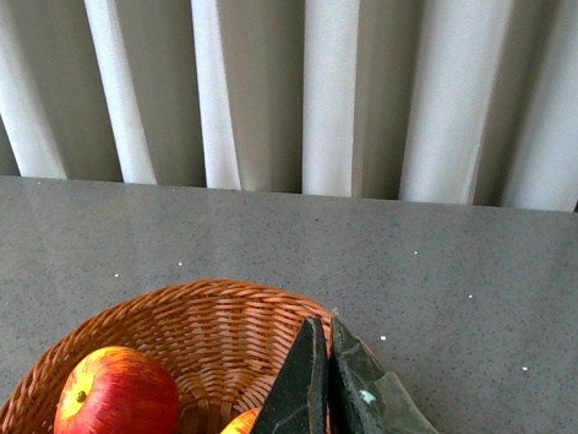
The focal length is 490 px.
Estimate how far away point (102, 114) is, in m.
0.665
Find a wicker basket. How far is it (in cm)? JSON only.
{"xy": [222, 332], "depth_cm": 38.6}
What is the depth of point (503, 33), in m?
0.490
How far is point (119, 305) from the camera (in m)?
0.366
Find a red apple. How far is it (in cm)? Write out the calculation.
Location: (119, 406)
Edge pixels: (58, 409), (178, 409)
Span in pixels = 178 - 58 = 120 px
Actual span: about 7.1 cm
Depth = focal length * actual span / span in pixels = 490 * 7.1 / 120 = 29.0 cm
